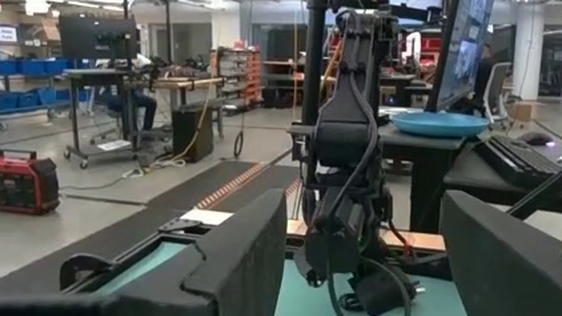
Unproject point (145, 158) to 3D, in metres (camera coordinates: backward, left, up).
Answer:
(-4.813, 1.429, 0.008)

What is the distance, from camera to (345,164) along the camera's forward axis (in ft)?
1.572

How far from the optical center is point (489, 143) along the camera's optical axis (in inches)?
45.40

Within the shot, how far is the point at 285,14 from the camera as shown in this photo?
18.843ft

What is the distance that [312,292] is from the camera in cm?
72.5

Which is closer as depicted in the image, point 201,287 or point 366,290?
point 201,287

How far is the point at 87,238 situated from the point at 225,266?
3412 mm

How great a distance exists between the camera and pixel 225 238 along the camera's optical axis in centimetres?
7.9

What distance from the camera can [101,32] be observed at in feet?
14.862

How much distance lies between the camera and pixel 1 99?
5505mm

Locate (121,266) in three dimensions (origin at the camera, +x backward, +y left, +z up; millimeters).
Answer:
(-757, 260, -177)

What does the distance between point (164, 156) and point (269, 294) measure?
16.221 ft

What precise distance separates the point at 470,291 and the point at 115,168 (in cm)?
498.9

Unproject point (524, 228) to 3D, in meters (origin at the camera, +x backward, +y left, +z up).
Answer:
(-0.078, -0.046, -0.013)

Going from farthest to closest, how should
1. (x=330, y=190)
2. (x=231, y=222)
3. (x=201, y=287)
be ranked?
1. (x=330, y=190)
2. (x=231, y=222)
3. (x=201, y=287)

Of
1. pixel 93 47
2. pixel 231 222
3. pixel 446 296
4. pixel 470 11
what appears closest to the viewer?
pixel 231 222

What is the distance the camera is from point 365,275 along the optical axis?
0.575 metres

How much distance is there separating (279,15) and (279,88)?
38.80 inches

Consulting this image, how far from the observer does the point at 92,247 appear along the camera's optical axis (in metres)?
3.036

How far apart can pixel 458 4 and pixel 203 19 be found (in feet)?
17.653

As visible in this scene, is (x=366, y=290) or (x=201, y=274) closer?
(x=201, y=274)

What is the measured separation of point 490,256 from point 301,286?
0.695m

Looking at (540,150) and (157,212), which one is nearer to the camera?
(540,150)
